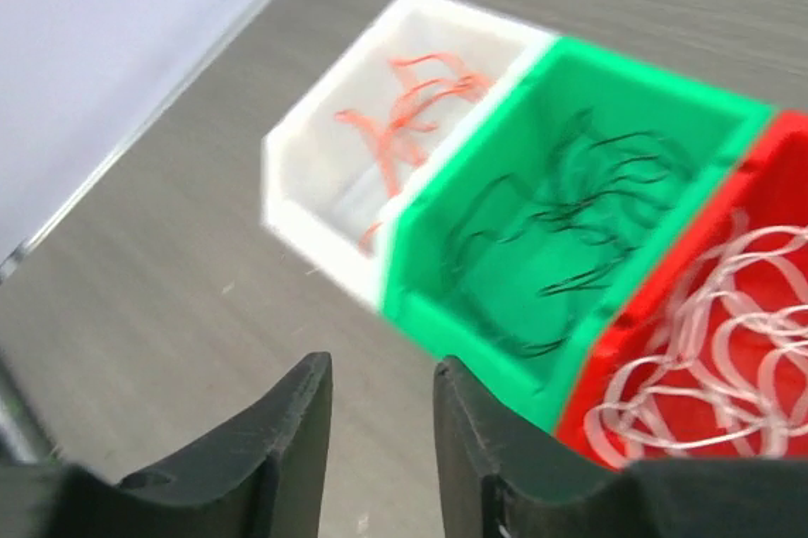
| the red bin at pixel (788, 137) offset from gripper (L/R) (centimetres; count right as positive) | +17.7 |
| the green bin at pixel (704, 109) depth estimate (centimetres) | 28.8 |
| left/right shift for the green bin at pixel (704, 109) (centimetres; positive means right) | +15.2 |
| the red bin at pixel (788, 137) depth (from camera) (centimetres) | 26.4 |
